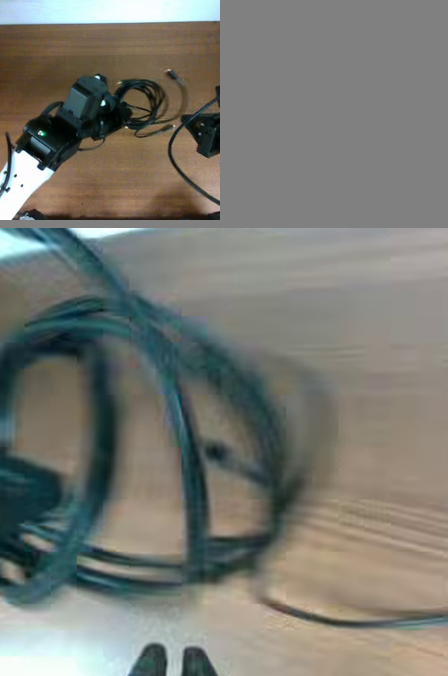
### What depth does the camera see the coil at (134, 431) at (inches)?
25.2 inches.

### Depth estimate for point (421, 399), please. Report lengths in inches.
It's roughly 19.2 inches from the lens.

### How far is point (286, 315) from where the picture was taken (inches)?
Roughly 23.9 inches.

